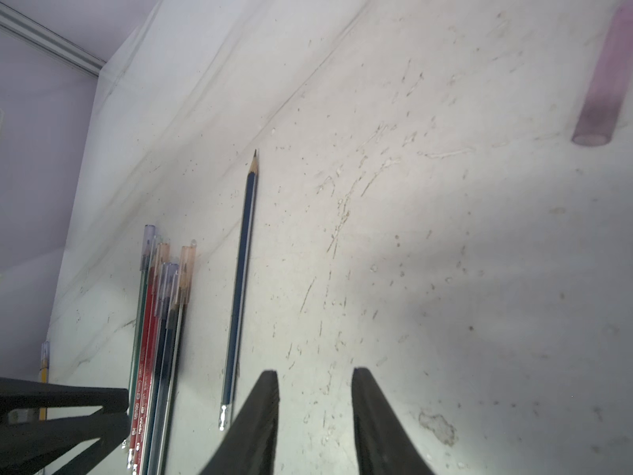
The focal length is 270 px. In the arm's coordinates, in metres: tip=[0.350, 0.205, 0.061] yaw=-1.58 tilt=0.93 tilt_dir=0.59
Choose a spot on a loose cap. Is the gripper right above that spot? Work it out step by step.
Loose cap: pixel (610, 78)
Spot straight below the gripper: (370, 363)
Gap right in the image ~ 0.099 m
Gap up in the image ~ 0.098 m
Image right, in the arm's axes = (cos(yaw), sin(yaw)) = (cos(-1.58), sin(-1.58)) = (-0.009, -1.000)
Image up, in the arm's axes = (-sin(yaw), cos(yaw)) = (1.000, -0.009)
Move = gap right * image right + gap up * image up = 0.099 * (-0.009, -1.000) + 0.098 * (1.000, -0.009) = (0.097, -0.100) m
Target = tip + move = (0.350, 0.205) + (0.097, -0.100) = (0.447, 0.105) m
Distance to move = sqrt(0.097**2 + (-0.100)**2) = 0.139 m
Lined up (within 0.02 m)? 0.139 >= 0.02, so no
